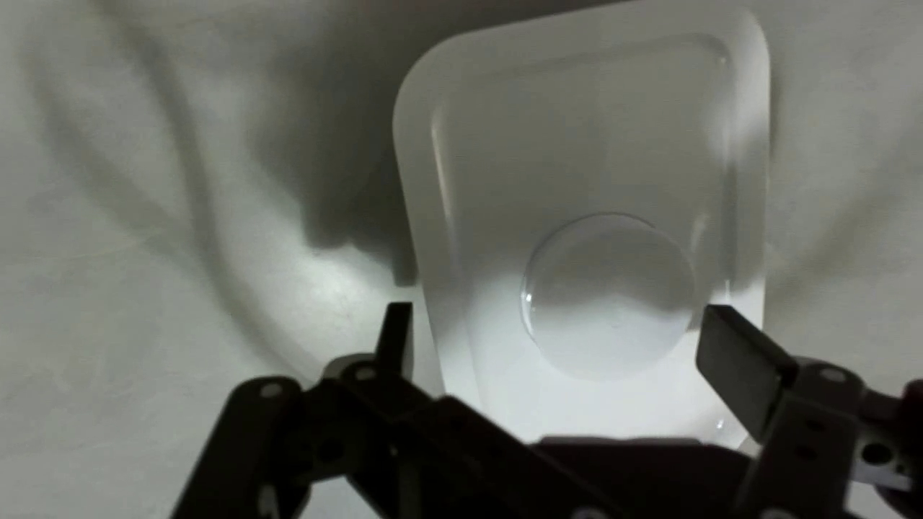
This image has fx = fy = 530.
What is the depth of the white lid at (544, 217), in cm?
18.8
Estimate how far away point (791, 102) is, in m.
0.184
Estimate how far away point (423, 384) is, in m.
0.204
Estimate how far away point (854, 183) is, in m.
0.197
